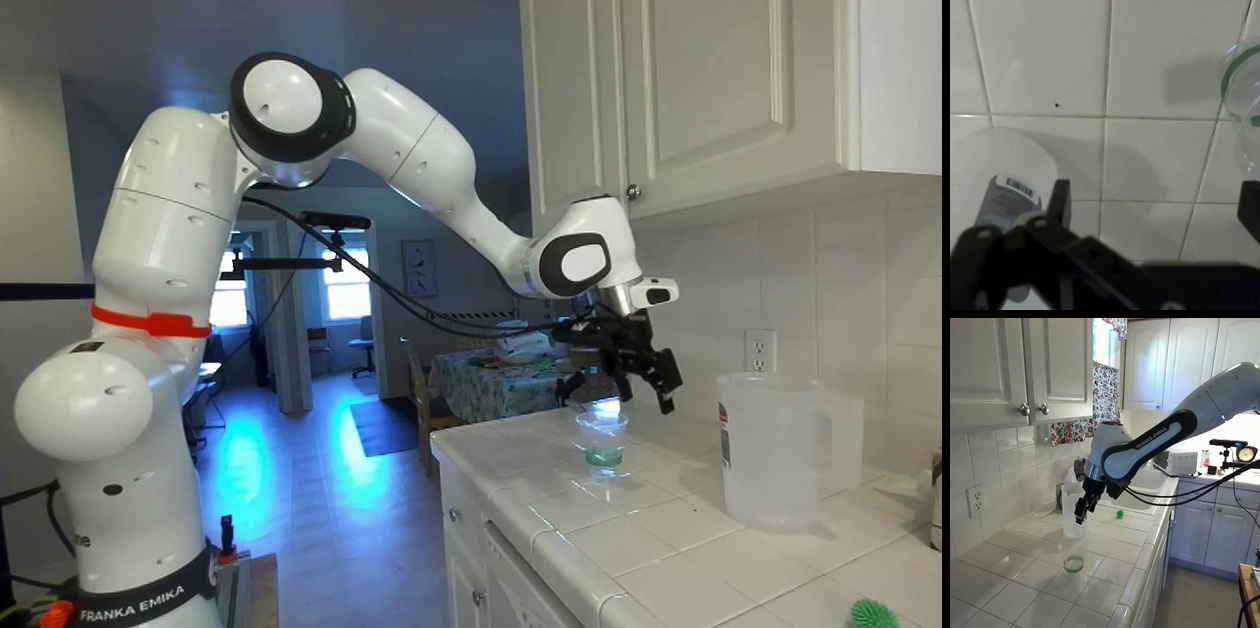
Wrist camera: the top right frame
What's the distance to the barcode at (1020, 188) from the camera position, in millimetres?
255 millimetres
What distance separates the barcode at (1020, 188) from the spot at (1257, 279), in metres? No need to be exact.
0.20 metres
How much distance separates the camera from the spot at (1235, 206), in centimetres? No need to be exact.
38 centimetres
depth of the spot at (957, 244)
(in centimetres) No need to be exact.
10 centimetres
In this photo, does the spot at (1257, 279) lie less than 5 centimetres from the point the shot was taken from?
no
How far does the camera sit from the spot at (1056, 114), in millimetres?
308 millimetres
